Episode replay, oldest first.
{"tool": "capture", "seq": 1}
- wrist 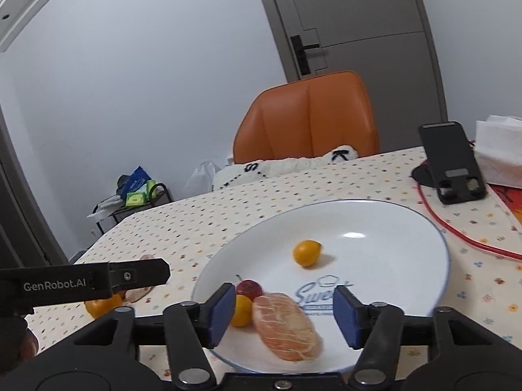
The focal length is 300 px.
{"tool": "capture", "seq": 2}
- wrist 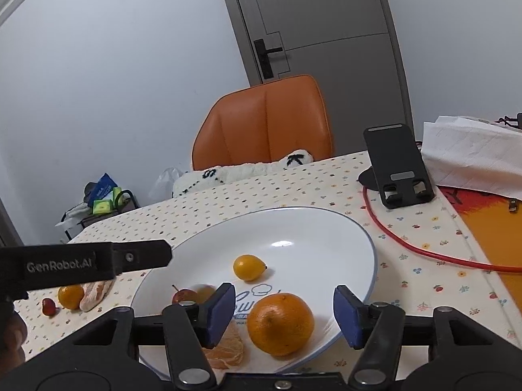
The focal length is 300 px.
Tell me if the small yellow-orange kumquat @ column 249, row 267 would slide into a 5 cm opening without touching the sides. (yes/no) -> yes
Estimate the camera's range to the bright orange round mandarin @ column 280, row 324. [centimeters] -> about 17.4 cm
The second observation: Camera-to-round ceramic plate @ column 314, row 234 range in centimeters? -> about 28.0 cm
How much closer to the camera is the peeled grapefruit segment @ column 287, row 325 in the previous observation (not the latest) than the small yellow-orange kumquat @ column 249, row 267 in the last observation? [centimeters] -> 6.6 cm
